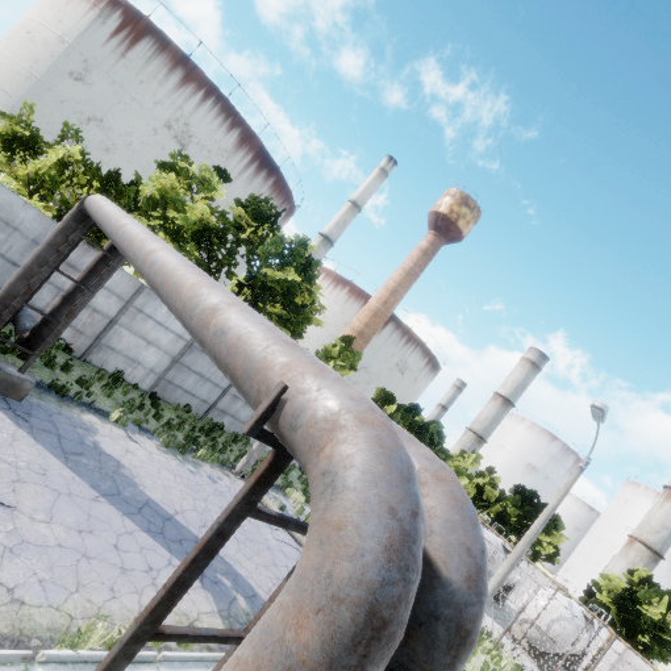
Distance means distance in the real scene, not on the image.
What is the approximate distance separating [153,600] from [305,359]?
6.02 feet

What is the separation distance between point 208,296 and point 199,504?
10479mm

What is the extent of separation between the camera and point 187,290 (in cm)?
426

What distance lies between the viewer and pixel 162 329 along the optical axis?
17769mm

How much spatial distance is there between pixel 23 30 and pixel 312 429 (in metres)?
96.8

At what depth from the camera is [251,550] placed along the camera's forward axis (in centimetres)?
1207

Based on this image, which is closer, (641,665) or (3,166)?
(3,166)

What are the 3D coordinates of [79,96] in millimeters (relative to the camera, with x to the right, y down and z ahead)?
(-37906, -35105, 67462)

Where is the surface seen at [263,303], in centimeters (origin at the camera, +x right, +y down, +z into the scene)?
(-327, -140, 1969)

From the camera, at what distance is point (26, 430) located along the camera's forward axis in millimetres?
10034

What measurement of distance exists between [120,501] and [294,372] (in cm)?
948

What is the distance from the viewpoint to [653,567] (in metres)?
65.0

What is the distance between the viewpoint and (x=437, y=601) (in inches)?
93.7

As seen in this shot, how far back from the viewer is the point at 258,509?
2.80 meters

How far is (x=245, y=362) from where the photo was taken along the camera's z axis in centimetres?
300

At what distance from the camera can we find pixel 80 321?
16.1 metres

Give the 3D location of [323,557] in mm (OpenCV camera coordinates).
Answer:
(-56, 997, 1818)

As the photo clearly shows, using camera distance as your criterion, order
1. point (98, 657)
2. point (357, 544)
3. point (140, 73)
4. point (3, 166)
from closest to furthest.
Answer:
point (357, 544)
point (98, 657)
point (3, 166)
point (140, 73)

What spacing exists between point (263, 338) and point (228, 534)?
1360mm

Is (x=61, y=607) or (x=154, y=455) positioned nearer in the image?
(x=61, y=607)

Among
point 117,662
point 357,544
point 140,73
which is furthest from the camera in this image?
point 140,73

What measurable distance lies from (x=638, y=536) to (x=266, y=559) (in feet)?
269
